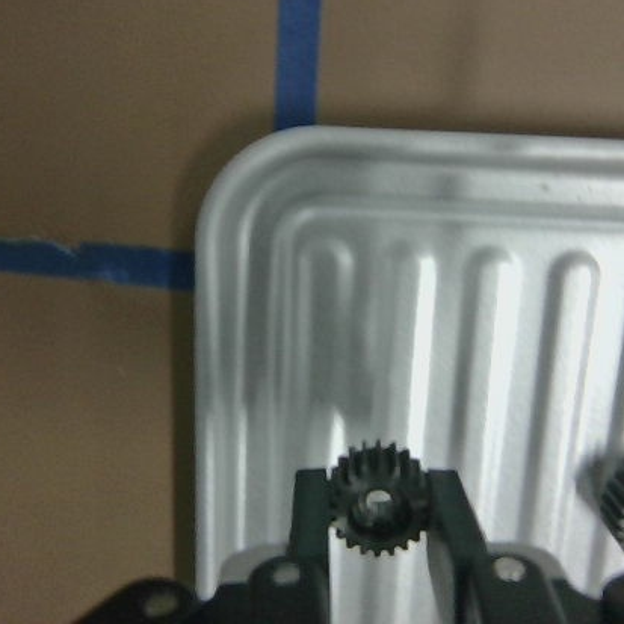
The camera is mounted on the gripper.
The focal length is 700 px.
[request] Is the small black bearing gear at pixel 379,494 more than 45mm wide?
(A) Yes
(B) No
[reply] (B) No
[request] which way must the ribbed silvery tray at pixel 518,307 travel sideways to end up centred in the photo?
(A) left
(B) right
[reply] (A) left
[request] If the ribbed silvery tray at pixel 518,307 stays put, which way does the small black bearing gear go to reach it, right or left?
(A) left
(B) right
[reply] (B) right
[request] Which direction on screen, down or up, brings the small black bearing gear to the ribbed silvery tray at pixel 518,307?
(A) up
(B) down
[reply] (A) up
